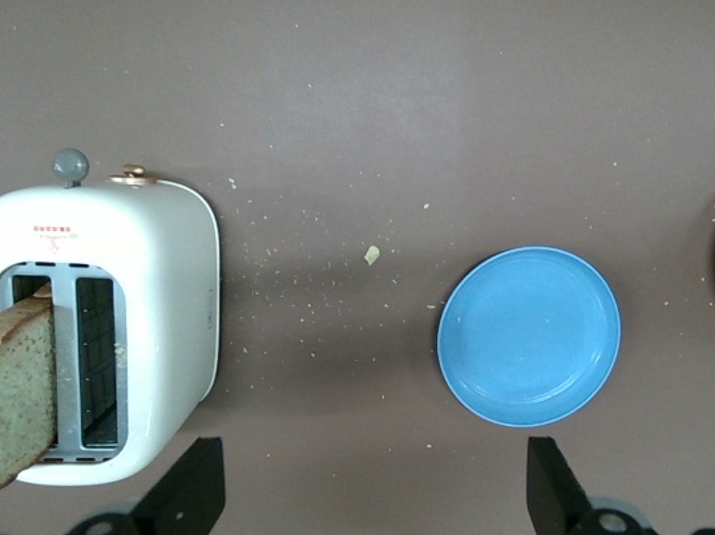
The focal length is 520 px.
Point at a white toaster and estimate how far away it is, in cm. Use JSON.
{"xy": [160, 275], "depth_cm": 37.1}
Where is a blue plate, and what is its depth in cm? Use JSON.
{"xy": [530, 335], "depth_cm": 56.0}
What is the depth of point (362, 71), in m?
0.51
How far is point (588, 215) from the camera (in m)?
0.55
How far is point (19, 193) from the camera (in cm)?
34.9
